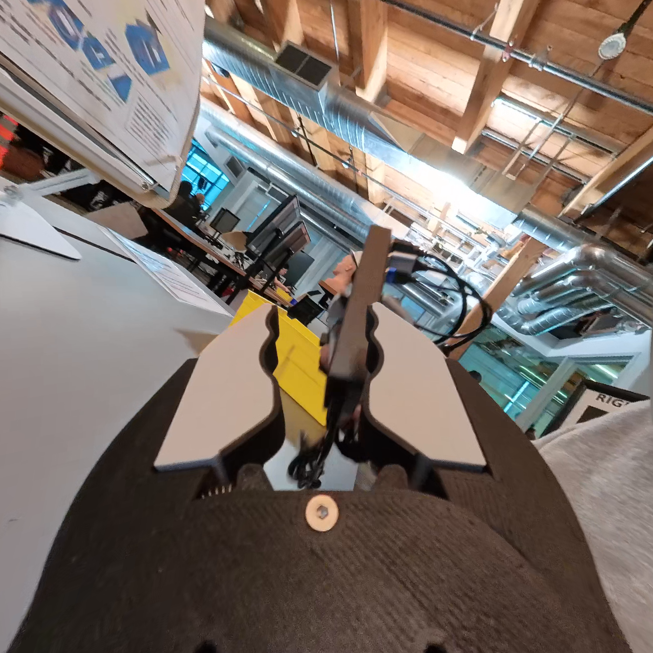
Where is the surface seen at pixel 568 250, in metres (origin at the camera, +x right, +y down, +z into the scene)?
(2.105, -0.665, 2.386)

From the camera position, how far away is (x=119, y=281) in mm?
424

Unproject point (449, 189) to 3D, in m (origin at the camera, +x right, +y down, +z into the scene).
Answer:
(1.186, -1.324, 2.650)

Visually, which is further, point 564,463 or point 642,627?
point 564,463

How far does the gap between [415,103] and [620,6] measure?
178.0cm

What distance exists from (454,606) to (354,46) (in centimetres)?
399.6

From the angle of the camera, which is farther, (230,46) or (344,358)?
(230,46)

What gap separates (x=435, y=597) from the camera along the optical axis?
41mm

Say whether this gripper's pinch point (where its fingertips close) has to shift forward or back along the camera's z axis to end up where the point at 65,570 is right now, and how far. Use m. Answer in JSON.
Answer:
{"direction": "back", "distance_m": 0.098}

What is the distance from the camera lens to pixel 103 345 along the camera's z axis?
26.2 centimetres

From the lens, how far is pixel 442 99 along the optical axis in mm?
2904

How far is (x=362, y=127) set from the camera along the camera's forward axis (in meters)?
2.77

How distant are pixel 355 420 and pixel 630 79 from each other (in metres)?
3.18

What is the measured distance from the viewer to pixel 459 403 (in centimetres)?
7.7

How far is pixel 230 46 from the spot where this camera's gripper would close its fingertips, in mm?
4534

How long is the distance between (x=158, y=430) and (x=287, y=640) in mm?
51

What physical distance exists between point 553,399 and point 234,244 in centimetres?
463.1

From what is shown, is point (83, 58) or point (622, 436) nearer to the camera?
point (622, 436)

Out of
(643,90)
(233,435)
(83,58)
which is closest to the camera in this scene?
(233,435)

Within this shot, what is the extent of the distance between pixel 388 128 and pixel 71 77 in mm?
3042

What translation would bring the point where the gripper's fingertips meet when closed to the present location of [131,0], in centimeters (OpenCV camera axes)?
(-22.9, -37.7, 17.9)

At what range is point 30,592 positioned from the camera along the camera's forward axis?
0.342 ft

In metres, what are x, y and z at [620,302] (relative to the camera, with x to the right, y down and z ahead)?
(2.406, -0.196, 2.239)

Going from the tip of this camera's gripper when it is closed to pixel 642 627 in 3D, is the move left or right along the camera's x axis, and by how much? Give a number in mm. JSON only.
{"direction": "right", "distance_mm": 191}

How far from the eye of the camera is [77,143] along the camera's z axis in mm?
296

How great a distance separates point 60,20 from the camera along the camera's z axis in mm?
263

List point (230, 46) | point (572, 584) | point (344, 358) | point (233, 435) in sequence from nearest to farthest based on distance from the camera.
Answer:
point (572, 584) → point (233, 435) → point (344, 358) → point (230, 46)
